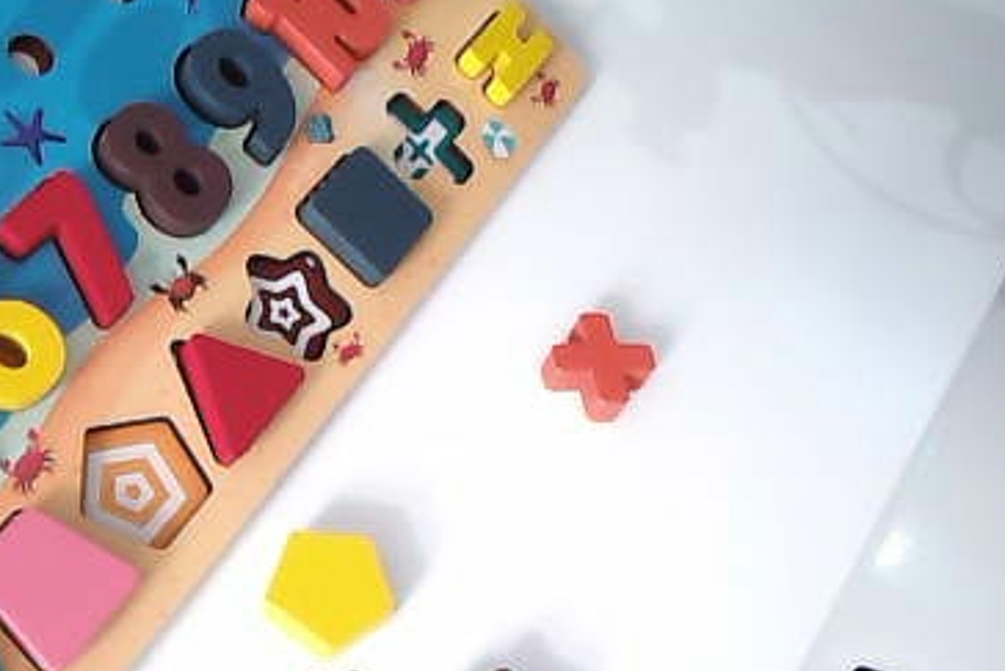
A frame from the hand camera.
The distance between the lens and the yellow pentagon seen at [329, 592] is 16 inches.
